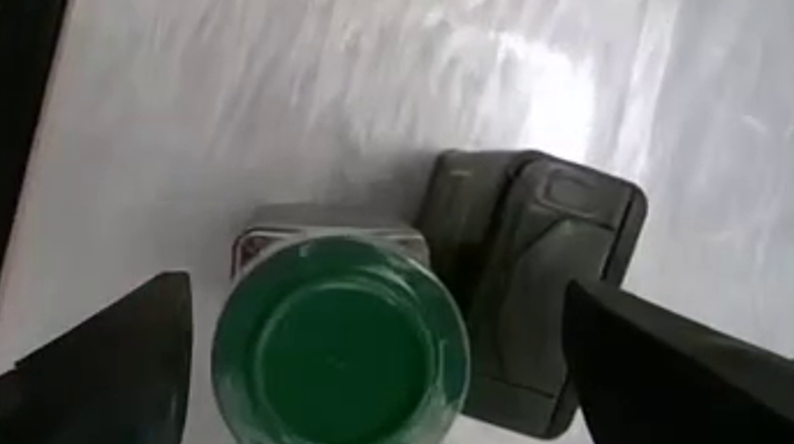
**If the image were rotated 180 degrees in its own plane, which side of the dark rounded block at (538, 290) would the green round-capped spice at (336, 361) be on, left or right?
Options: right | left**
right

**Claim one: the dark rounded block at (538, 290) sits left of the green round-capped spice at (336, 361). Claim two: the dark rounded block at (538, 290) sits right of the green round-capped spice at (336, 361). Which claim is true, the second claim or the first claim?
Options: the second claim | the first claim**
the second claim

